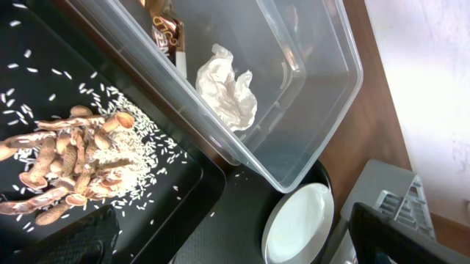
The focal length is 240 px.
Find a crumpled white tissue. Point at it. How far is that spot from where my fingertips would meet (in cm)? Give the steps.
Where the fingertips would meet: pixel (233, 216), depth ≈ 9.5 cm
Crumpled white tissue: pixel (228, 84), depth ≈ 25.2 cm
Ahead = object depth - fingertip depth = 25.2 - 9.5 = 15.7 cm
Right of the fingertips ≈ -0.7 cm
Down from the fingertips ≈ -8.4 cm
Straight-line distance = √(ahead² + right² + down²) = √(15.7² + (-0.7)² + (-8.4)²) = 17.8 cm
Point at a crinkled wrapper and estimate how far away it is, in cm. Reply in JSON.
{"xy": [167, 33], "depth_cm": 21.6}
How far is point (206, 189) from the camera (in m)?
0.302
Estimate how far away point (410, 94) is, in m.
0.561
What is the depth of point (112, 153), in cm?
23.0
